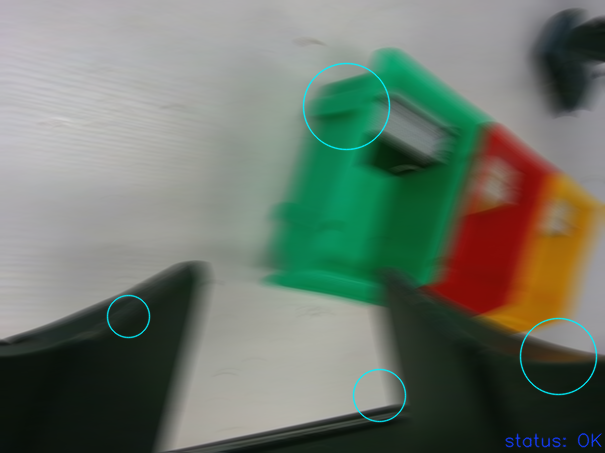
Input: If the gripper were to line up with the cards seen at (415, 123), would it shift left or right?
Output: right
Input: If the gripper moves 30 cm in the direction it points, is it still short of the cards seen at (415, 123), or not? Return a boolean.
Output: False
